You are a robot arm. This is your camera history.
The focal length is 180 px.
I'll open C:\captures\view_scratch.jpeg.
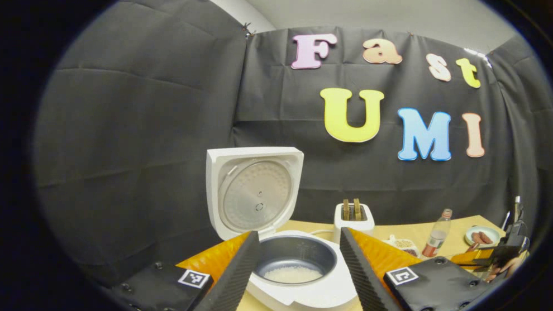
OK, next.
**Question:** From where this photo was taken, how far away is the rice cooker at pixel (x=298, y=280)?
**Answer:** 36.3 cm

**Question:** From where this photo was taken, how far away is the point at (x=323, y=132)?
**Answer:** 90.4 cm

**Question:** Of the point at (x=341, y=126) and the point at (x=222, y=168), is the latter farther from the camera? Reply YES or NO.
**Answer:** NO

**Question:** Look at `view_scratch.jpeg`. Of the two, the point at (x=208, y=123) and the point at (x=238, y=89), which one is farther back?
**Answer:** the point at (x=238, y=89)

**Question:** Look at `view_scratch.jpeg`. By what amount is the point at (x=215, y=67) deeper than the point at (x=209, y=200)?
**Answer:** 54.3 cm

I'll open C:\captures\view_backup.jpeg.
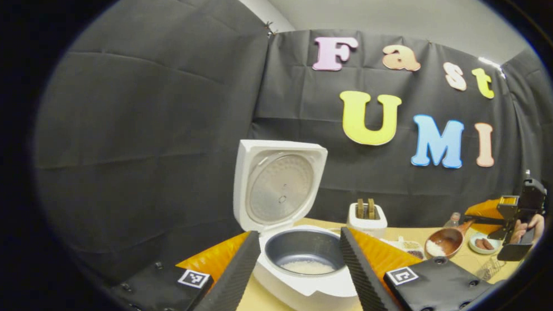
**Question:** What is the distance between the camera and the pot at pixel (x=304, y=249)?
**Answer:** 47.1 cm

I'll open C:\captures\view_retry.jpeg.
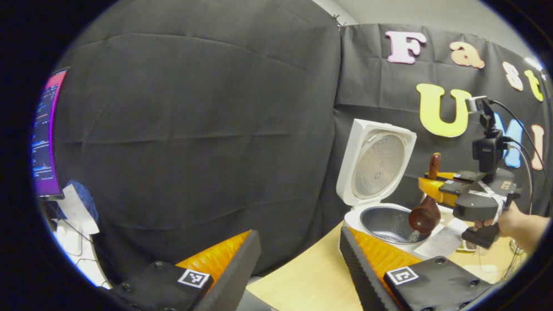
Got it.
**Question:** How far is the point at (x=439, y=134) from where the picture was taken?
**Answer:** 65.2 cm

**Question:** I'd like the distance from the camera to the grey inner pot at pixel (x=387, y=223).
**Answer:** 46.0 cm

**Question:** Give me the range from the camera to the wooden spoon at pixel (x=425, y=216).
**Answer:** 25.4 cm

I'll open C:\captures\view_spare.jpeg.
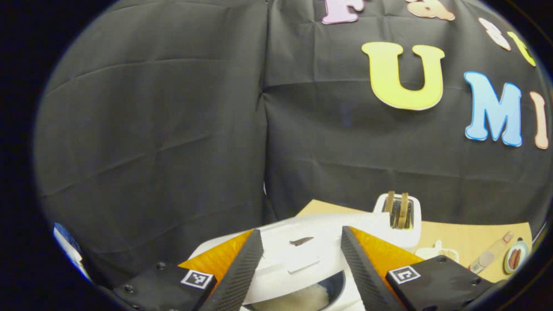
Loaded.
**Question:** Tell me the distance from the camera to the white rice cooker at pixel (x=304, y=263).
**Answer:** 11.5 cm

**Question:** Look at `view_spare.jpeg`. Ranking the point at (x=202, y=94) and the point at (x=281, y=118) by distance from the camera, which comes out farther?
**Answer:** the point at (x=281, y=118)

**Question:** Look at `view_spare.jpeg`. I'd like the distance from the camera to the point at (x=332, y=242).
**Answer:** 13.5 cm

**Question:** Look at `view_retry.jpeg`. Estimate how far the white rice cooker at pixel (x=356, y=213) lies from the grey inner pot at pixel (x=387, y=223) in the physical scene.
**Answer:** 16.7 cm

